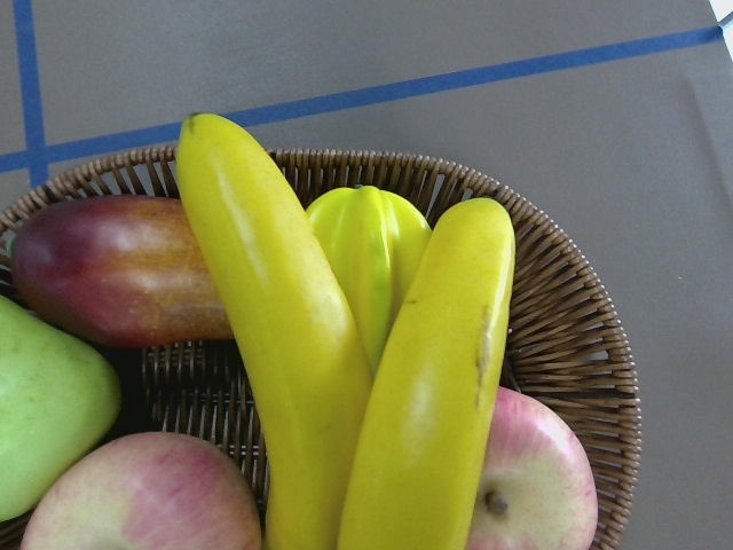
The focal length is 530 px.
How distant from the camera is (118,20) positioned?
0.982 feet

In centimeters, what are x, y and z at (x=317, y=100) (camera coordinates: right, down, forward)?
(-2.8, -9.7, 29.8)

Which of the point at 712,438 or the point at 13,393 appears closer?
the point at 13,393

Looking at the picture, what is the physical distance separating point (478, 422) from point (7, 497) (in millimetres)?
166

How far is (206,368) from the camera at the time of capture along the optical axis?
10.23 inches

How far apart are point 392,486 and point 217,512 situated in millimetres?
77

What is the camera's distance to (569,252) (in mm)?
249

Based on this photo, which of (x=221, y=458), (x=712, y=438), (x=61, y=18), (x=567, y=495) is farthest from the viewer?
(x=61, y=18)

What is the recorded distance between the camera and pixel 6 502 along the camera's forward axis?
0.184m

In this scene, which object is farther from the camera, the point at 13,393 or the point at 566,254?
the point at 566,254

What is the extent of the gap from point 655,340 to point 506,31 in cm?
19.5

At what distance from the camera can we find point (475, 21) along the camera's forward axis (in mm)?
312

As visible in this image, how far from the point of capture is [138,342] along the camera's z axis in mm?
220

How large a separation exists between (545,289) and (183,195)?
172 millimetres

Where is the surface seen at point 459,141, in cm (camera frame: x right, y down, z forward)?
(5.2, -7.4, 29.8)

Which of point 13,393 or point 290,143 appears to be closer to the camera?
point 13,393

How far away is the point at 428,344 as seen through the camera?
15.7 cm

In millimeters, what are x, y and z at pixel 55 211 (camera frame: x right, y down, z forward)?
(-130, -26, 220)

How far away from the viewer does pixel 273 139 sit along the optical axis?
0.292 meters

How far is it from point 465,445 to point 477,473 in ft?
0.034

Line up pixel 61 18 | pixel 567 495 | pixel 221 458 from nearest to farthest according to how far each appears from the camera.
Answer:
pixel 567 495 < pixel 221 458 < pixel 61 18

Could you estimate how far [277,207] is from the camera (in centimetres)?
18.3

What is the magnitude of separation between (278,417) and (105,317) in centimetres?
9.2
